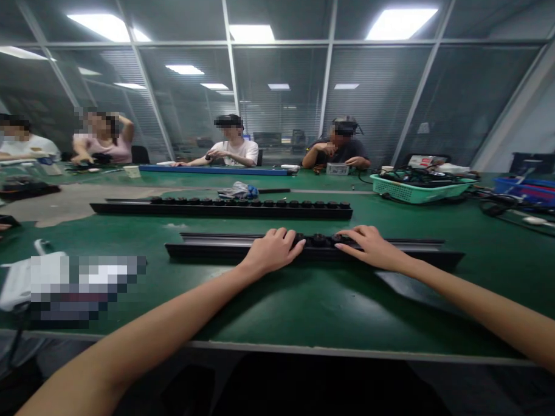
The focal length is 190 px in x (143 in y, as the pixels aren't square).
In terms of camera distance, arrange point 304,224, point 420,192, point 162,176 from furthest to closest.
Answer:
point 162,176, point 420,192, point 304,224

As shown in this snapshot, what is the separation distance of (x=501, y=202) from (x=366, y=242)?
2.842 ft

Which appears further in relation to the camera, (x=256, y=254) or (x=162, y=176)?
(x=162, y=176)

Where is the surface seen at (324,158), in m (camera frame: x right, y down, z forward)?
(0.406, -0.551, 1.620)

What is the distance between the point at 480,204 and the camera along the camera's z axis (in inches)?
29.00

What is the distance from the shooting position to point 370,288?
313 mm

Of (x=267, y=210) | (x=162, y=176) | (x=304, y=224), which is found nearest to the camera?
(x=304, y=224)

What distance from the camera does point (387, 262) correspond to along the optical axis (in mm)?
298

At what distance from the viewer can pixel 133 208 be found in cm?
68.9

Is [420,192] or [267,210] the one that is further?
[420,192]

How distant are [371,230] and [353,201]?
1.509 ft

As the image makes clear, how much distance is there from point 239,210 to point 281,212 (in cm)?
14.3

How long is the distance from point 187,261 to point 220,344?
23.7 centimetres

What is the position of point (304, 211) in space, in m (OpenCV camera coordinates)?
(0.094, 0.016, 0.641)

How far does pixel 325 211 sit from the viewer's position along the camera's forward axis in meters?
0.63

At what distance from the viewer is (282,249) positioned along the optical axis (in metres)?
0.35

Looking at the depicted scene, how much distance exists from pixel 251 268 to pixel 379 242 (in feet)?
0.79

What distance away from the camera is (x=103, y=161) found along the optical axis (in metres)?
1.83

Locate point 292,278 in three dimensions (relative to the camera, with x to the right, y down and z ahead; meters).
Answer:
(0.029, 0.176, 0.345)

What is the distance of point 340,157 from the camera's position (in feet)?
5.59

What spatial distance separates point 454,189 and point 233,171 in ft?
4.22

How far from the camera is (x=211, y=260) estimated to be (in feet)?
1.38
